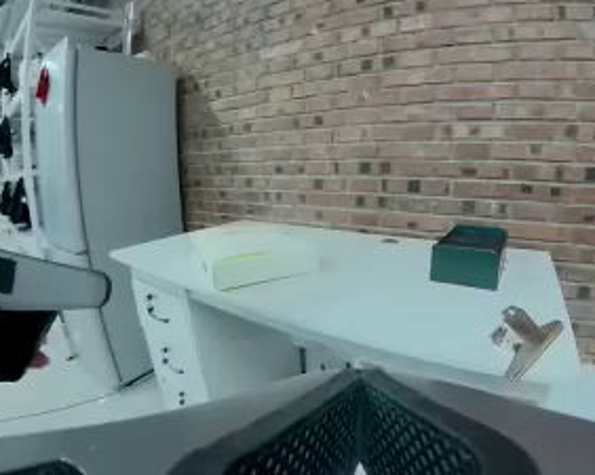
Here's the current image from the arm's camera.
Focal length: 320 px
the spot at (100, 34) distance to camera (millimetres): 1759
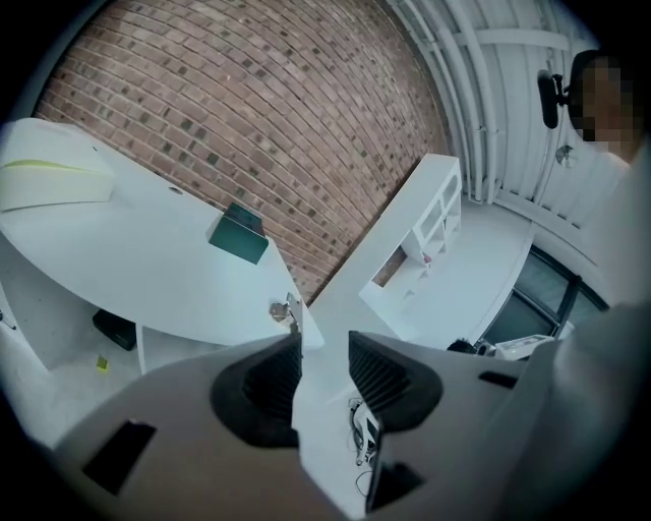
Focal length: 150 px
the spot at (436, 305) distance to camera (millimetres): 1331
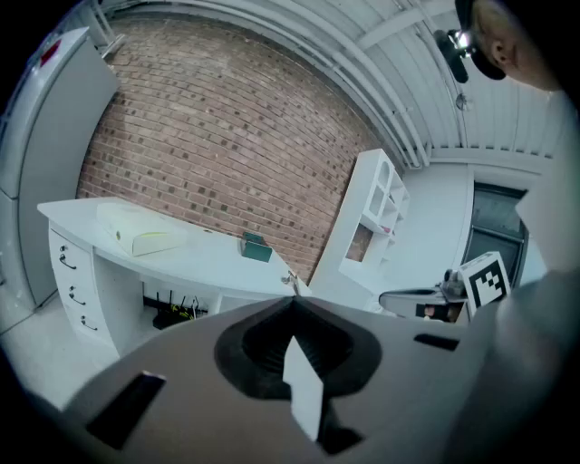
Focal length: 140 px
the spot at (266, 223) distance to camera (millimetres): 1045
